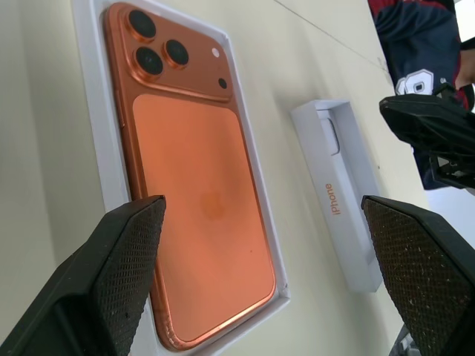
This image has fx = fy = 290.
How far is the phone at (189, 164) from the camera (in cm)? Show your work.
Actual size ≈ 15.6 cm
Endpoints: (162, 17), (221, 333)
Size in pixels = √((221 − 162)² + (333 − 17)²) = 321 px
Distance from the camera = focal length × actual size ÷ size in pixels = 290 × 15.6 ÷ 321 = 14.1 cm
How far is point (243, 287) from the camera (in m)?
0.146
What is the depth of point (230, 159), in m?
0.165
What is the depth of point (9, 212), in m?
0.106
